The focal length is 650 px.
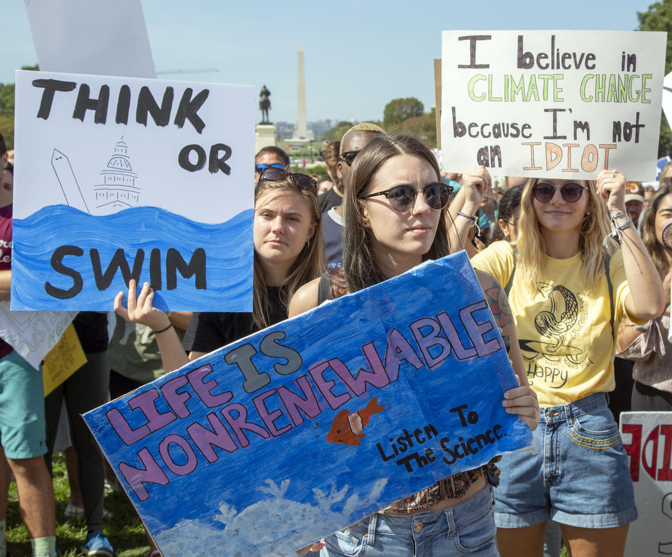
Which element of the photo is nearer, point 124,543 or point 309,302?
point 309,302

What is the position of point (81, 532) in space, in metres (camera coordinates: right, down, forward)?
(-1.50, 1.50, 3.82)

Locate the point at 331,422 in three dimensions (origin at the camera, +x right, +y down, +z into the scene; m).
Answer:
(-0.01, 0.36, 1.60)

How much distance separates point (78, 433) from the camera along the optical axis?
363 cm

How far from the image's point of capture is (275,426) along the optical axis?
1600 mm

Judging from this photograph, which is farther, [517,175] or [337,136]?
[337,136]

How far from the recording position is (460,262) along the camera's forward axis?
156cm

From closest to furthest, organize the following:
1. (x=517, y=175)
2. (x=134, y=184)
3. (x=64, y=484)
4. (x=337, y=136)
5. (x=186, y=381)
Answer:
(x=186, y=381) < (x=134, y=184) < (x=517, y=175) < (x=64, y=484) < (x=337, y=136)

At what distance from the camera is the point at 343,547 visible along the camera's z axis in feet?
5.63

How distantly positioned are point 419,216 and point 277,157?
3.91m

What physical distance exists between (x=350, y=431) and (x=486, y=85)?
67.4 inches

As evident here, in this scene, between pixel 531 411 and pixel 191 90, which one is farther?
pixel 191 90

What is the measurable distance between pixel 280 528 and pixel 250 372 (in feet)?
1.36

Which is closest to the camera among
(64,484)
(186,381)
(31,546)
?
(186,381)

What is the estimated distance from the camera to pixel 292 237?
95.2 inches

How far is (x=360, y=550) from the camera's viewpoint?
1.68m

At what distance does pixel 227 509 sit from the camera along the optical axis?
1.61 metres

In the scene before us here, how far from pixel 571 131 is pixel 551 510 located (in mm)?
1503

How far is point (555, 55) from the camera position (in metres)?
2.67

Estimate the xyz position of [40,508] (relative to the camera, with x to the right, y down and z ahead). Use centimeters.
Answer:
(-142, 111, 310)

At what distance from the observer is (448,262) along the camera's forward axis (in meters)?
1.55

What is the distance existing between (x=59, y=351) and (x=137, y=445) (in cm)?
209

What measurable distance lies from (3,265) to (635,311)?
267 centimetres
